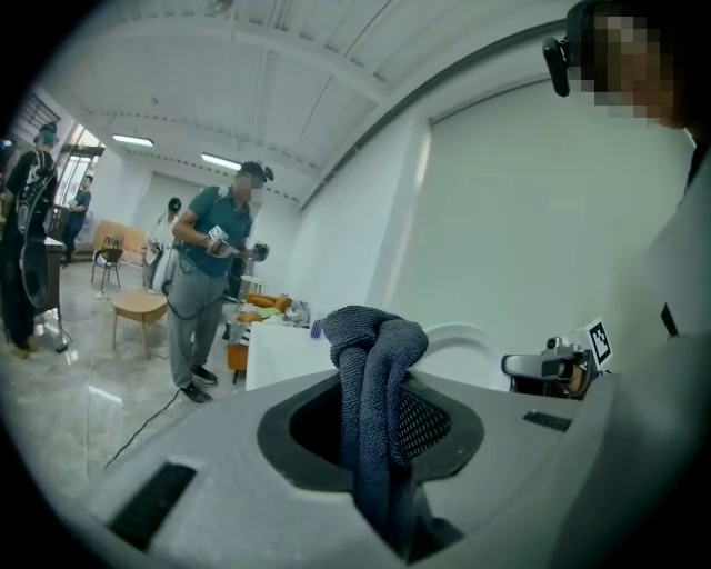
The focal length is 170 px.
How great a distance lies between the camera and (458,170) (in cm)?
81.4

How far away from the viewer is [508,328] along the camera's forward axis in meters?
0.48

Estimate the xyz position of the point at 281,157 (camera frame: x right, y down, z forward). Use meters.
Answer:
(-1.382, -2.252, 2.403)

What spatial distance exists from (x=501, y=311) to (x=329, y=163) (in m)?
2.79

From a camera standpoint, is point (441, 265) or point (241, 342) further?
point (241, 342)

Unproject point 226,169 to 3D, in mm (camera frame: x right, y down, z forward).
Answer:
(-3249, -2793, 2965)

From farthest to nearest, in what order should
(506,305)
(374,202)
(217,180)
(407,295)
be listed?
(217,180) → (374,202) → (407,295) → (506,305)

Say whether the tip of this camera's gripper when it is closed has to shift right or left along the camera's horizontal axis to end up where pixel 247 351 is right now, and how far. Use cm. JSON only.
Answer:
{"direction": "left", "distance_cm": 98.0}

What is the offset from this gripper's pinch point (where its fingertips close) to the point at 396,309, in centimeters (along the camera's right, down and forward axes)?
(20.4, 9.5, 84.2)

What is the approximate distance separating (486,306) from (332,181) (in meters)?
2.79

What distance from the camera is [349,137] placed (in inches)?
64.12

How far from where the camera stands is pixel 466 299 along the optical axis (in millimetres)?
649

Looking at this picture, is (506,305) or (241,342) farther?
(241,342)

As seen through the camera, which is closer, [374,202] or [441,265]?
[441,265]

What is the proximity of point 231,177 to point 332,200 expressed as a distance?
3409mm

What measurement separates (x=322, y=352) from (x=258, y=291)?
290.6 cm

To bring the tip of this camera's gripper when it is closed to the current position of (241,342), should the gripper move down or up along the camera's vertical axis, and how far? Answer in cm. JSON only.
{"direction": "down", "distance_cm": 44.6}

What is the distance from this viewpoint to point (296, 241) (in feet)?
12.02

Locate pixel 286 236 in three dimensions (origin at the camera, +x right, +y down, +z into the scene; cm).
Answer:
(-202.0, -131.6, 430.6)

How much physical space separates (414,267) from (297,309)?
1.24 metres

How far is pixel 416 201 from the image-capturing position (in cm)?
104.0

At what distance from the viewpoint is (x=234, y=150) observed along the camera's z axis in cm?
209.6

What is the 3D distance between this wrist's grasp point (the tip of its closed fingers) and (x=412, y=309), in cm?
80.7

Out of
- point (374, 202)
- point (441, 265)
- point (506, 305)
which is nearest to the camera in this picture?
point (506, 305)

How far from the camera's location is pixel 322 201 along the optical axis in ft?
8.60

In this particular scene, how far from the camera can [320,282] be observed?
160.9 centimetres

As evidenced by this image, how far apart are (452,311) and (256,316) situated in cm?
165.9
